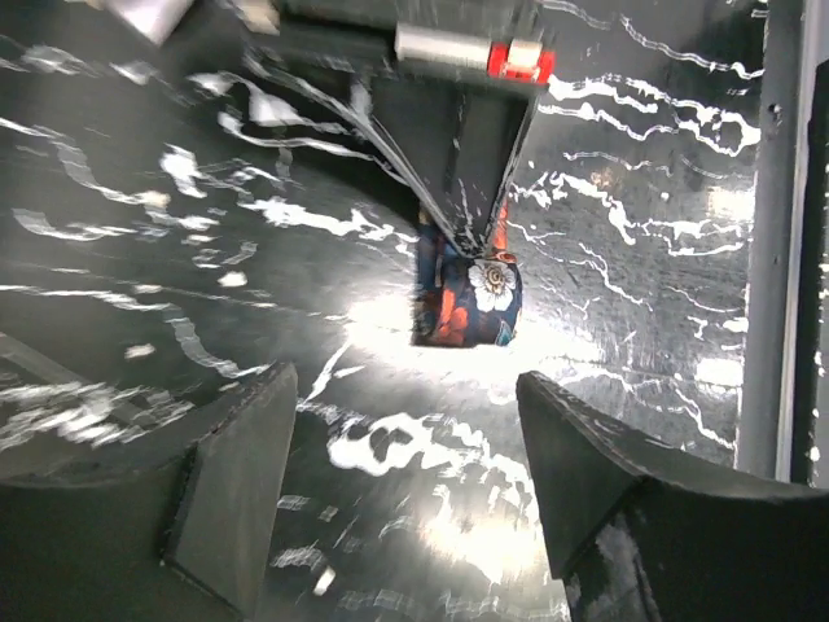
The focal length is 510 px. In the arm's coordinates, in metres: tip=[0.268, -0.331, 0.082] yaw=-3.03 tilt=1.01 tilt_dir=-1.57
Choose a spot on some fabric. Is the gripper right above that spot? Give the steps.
Fabric: pixel (470, 298)
Going straight down, the gripper lands at: (379, 381)
Error right in the picture ≈ 0.031 m
Error up in the picture ≈ 0.033 m
Picture right, in the arm's axes = (cos(yaw), sin(yaw)) = (cos(-3.03), sin(-3.03)) = (-0.994, -0.111)
Picture up, in the arm's axes = (-sin(yaw), cos(yaw)) = (0.111, -0.994)
Move = error right × picture right + error up × picture up = 0.031 × (-0.994, -0.111) + 0.033 × (0.111, -0.994) = (-0.027, -0.036) m
Target = tip + move = (0.268, -0.331) + (-0.027, -0.036) = (0.241, -0.367) m
Distance to move = √((-0.027)² + (-0.036)²) = 0.045 m
Lined up (within 0.02 m)? 0.045 ≥ 0.02, so no
